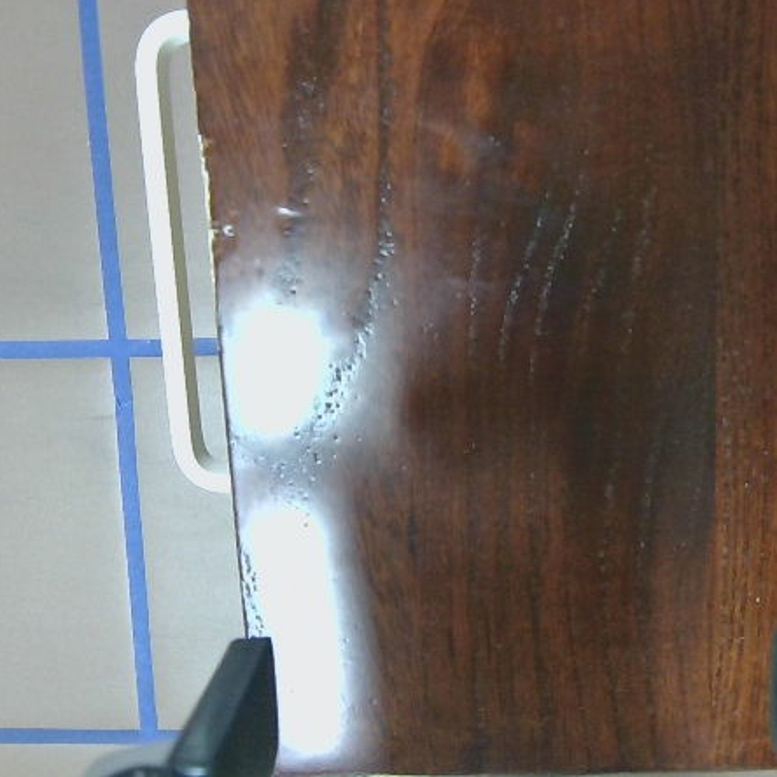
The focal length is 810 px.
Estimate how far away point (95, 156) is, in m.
0.439
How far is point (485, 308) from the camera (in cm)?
23.5
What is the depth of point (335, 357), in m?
0.238
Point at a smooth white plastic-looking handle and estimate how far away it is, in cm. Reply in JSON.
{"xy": [167, 32], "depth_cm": 27.2}
